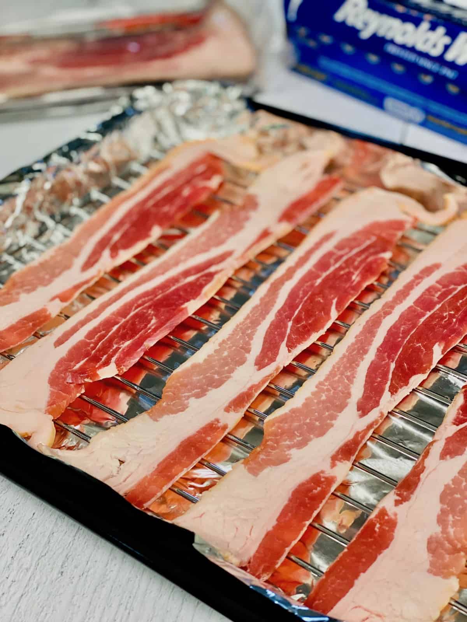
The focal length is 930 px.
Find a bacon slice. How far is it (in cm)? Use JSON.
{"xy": [248, 350], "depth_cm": 42.8}
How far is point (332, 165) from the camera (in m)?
0.534
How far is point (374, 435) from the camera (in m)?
0.400
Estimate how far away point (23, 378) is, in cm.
41.9
